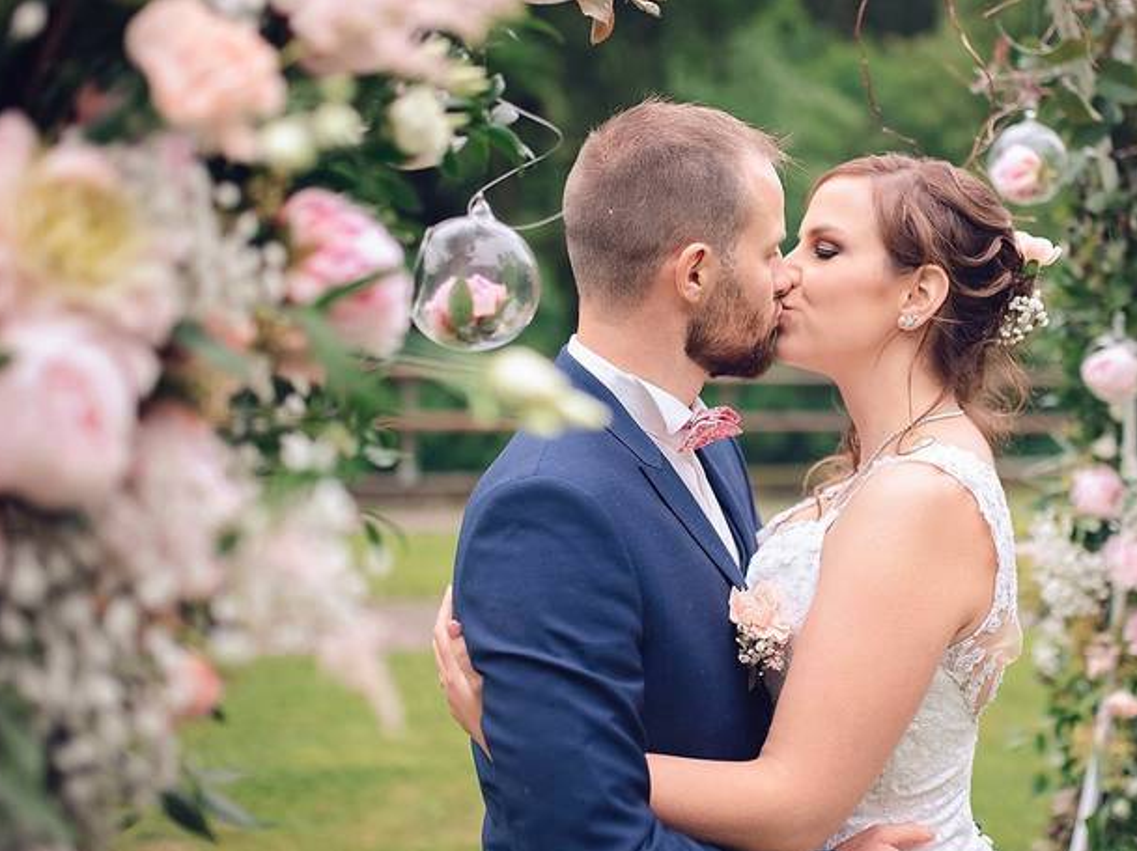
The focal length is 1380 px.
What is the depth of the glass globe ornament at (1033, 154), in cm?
333.2
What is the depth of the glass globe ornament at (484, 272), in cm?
218.4
